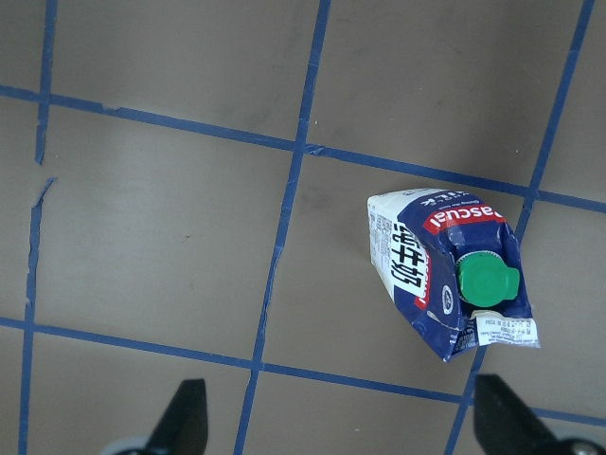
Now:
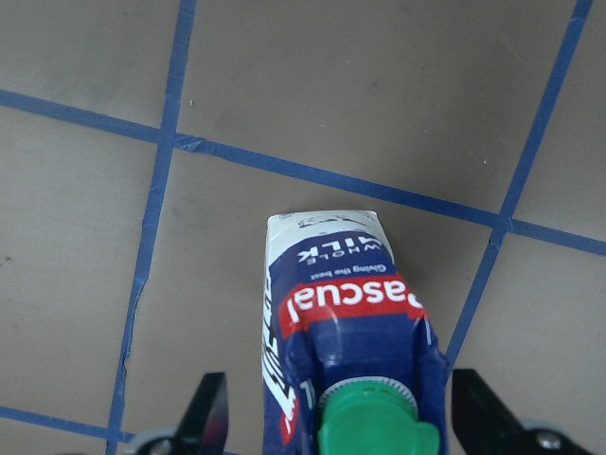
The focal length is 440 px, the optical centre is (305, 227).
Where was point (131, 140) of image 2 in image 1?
[275, 150]
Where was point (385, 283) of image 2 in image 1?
[481, 208]
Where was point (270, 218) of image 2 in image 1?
[369, 198]
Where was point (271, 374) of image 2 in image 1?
[403, 279]
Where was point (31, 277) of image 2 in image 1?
[203, 249]
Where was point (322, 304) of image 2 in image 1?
[450, 218]
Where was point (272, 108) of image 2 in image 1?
[370, 123]
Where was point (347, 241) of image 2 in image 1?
[450, 193]
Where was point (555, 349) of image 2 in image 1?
[576, 284]
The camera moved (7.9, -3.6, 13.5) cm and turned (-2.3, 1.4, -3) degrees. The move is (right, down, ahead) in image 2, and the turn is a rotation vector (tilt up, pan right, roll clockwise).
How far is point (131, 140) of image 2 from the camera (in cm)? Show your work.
In image 1: (275, 150)
Lens distortion: small
Corrected for the turn = (275, 150) rotated by (2.3, -1.4, 3) degrees = (268, 130)
Shift in x = 268 - 131 = 137 px
Pixels from centre = 268 - 305 = -37 px
Depth = (focal length * move right - pixels from centre * move ahead) / shift = (440 * 7.9 - (-37) * 13.5) / 137 = (3476 - (-499.5)) / 137 = 3975.5 / 137 = 29.0 cm
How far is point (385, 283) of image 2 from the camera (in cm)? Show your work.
In image 1: (481, 208)
Lens distortion: small
Corrected for the turn = (481, 208) rotated by (2.3, -1.4, 3) degrees = (470, 199)
Shift in x = 470 - 385 = 85 px
Pixels from centre = 470 - 305 = 165 px
Depth = (focal length * move right - pixels from centre * move ahead) / shift = (440 * 7.9 - 165 * 13.5) / 85 = (3476 - 2227.5) / 85 = 1248.5 / 85 = 14.7 cm
